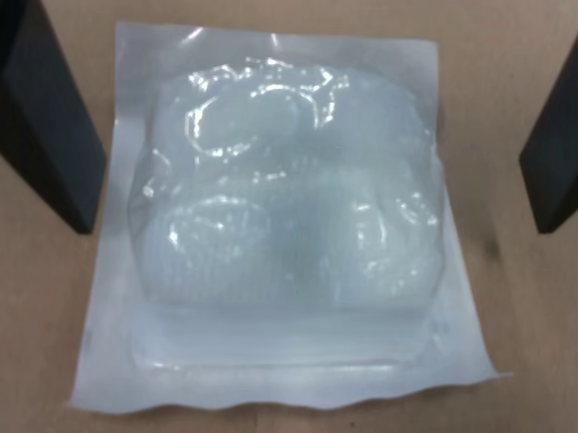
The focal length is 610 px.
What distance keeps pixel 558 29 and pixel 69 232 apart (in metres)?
0.137

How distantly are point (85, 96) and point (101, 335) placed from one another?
0.193 feet

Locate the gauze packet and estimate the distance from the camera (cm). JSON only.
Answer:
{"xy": [287, 234], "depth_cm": 9.2}

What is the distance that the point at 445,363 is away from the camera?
111 millimetres

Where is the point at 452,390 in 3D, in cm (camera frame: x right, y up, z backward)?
(3.0, -3.2, -11.1)

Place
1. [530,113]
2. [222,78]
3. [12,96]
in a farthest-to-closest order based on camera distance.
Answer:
[530,113], [222,78], [12,96]

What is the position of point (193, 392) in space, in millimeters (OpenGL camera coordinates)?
(-16, -30, -103)

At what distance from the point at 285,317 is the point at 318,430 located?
0.022 metres

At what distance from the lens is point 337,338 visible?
0.340 ft

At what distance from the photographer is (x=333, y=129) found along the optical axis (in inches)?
4.01

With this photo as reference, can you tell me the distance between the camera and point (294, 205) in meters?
0.094

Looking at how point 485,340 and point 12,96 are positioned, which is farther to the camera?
point 485,340

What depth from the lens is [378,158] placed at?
0.101 meters

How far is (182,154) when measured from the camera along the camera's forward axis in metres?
0.097

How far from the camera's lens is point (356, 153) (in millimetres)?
100

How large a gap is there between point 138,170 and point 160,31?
0.147 ft

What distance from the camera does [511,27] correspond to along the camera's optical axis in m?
0.167
